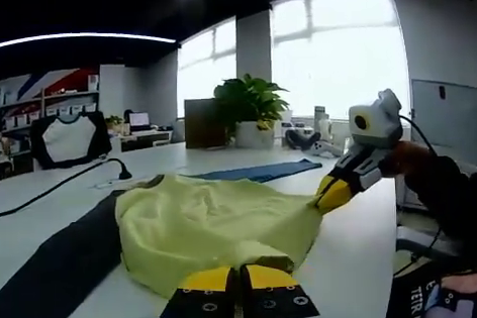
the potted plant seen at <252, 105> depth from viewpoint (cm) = 94.9
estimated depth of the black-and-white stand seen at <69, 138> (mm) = 837
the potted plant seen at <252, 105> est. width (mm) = 320
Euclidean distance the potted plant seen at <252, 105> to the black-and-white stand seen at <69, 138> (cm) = 97.0
